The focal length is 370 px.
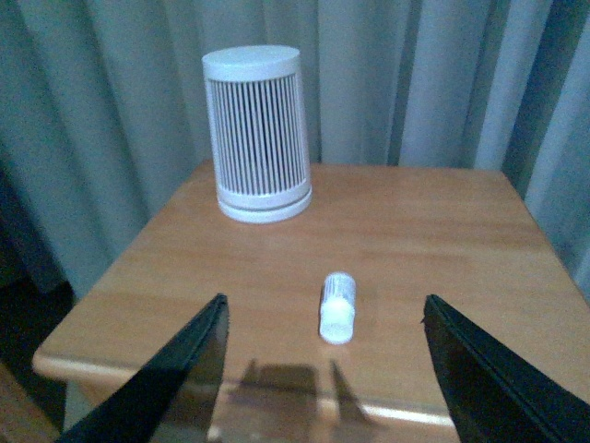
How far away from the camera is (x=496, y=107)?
54.2cm

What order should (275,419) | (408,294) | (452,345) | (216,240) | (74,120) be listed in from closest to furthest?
(452,345) < (275,419) < (408,294) < (216,240) < (74,120)

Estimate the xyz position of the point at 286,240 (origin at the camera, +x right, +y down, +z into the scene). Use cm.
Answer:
(-1.1, 1.7, 43.4)

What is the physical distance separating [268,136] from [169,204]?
20.3 cm

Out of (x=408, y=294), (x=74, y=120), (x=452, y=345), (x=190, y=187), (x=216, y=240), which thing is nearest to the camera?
(x=452, y=345)

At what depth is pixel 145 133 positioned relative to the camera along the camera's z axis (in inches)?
27.64

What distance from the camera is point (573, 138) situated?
1.793 ft

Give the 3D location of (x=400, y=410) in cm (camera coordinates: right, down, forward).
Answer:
(7.5, 13.1, 25.9)

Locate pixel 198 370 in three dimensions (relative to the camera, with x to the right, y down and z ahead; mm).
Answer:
(-20, 30, 75)

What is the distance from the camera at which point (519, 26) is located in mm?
479

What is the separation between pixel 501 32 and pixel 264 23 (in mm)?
335

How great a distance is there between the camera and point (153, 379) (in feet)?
0.224

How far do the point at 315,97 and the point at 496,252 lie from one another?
364mm

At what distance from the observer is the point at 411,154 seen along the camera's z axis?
0.613 meters

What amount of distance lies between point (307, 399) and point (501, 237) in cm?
28.9

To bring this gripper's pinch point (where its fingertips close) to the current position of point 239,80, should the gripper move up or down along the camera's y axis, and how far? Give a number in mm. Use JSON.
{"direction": "up", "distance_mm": 171}

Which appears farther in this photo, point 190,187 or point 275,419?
point 190,187

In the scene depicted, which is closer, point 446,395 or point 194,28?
point 446,395

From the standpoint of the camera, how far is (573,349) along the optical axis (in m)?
0.288

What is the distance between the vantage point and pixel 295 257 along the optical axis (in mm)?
403

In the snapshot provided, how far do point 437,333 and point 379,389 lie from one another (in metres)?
0.204

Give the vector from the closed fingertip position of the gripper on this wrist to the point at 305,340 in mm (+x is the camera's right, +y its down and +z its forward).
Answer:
(1, 74, 210)

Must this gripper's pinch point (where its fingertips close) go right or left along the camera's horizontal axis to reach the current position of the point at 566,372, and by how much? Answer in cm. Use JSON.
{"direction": "right", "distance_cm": 19.5}

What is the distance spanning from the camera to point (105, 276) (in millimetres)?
399

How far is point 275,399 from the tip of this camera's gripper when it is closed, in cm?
20.4

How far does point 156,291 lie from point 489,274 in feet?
1.101

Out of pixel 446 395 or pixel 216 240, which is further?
pixel 216 240
